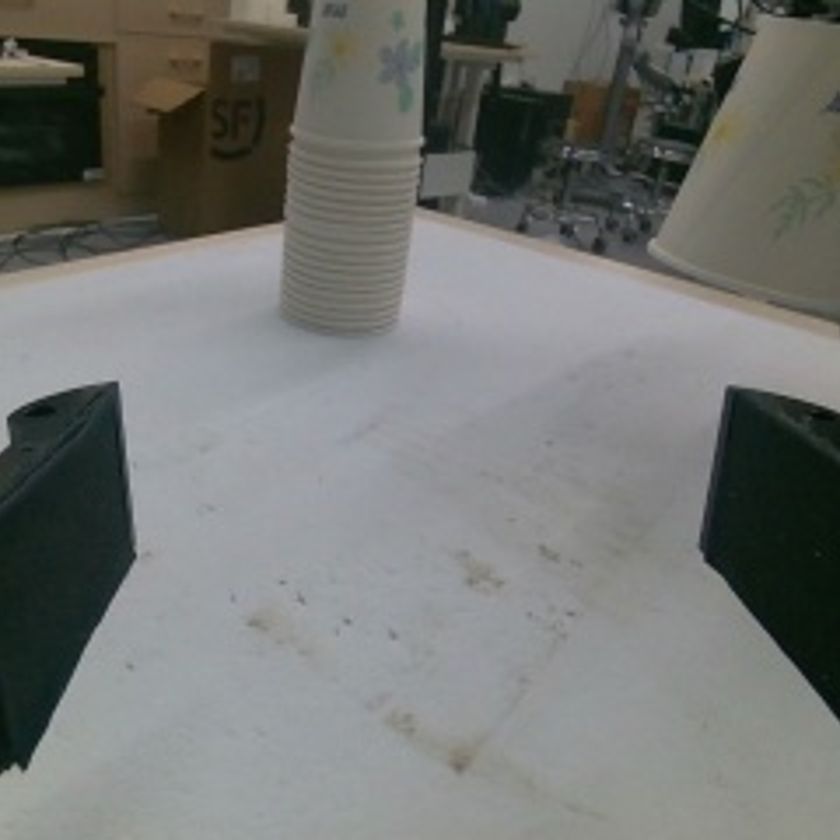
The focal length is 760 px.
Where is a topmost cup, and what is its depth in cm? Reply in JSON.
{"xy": [358, 103], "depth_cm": 37.3}
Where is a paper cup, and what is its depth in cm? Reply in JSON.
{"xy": [768, 218], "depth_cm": 24.5}
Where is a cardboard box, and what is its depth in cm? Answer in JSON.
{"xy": [229, 117], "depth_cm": 259.8}
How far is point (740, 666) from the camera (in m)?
0.228
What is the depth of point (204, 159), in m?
2.619
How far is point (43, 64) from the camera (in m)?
1.501
